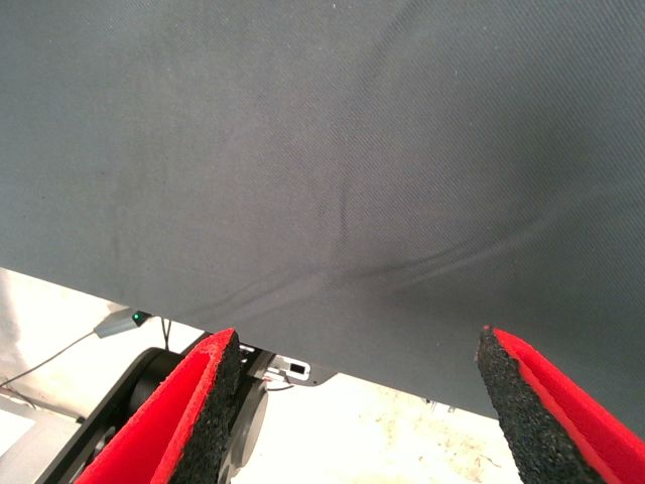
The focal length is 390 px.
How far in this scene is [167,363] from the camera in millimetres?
514

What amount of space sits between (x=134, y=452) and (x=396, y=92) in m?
0.135

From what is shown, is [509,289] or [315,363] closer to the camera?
[509,289]

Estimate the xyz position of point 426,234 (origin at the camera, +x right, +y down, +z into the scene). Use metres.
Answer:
(0.043, -0.006, 0.165)

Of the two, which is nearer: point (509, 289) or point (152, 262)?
point (509, 289)

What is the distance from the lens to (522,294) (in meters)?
0.167

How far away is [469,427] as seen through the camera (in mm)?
1335

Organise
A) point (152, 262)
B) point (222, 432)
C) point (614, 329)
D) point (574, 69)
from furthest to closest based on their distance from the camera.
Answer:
1. point (152, 262)
2. point (614, 329)
3. point (574, 69)
4. point (222, 432)

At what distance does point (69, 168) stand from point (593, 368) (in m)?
0.265

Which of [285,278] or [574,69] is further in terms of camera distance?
[285,278]

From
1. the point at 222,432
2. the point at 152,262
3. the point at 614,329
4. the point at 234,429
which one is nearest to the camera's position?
the point at 222,432

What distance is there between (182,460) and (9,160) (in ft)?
0.677

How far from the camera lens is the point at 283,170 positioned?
0.548ft

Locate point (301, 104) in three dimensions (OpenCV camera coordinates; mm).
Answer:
(-9, -57, 153)

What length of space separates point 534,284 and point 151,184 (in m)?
0.179

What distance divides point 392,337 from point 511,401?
0.109 m

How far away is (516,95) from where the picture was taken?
0.136 m

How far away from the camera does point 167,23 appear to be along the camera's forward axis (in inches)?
5.90

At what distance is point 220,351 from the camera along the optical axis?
0.086 metres

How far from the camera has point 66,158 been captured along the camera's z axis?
18.8cm

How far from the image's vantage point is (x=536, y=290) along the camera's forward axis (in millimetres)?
165

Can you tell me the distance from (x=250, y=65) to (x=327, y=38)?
0.032 metres

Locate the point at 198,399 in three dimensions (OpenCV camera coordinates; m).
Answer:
(-0.024, 0.028, 0.073)
